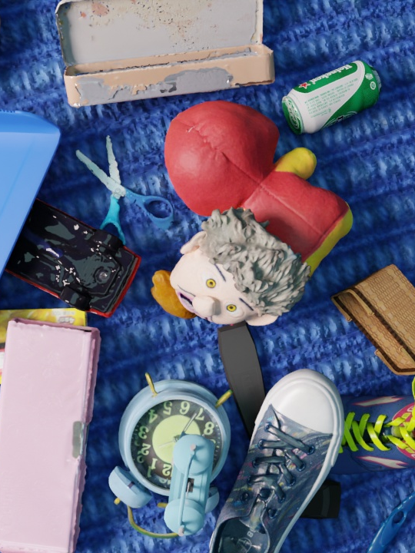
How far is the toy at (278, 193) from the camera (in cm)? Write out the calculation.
Opposite edges: (167, 133), (352, 224)
Physical size ≈ 21.3 cm
Apparent size = √((352 − 167)² + (224 − 133)²) = 206 px
Focal length ≈ 710 px
Depth = focal length × physical size / apparent size = 710 × 21.3 / 206 = 73.4 cm
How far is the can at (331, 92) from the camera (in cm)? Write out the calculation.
Opposite edges: (285, 117), (379, 77)
Physical size ≈ 11.1 cm
Apparent size = √((379 − 285)² + (117 − 77)²) = 102 px
Depth = focal length × physical size / apparent size = 710 × 11.1 / 102 = 77.3 cm
